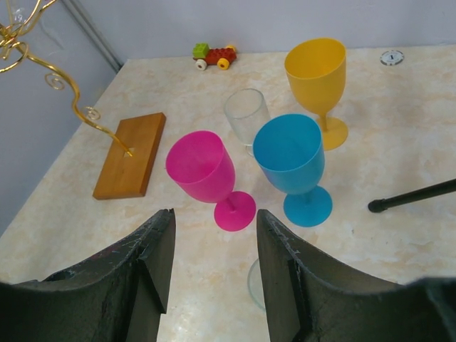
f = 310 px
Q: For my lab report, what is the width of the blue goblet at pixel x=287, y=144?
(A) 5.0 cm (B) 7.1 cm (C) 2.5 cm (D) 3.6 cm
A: B
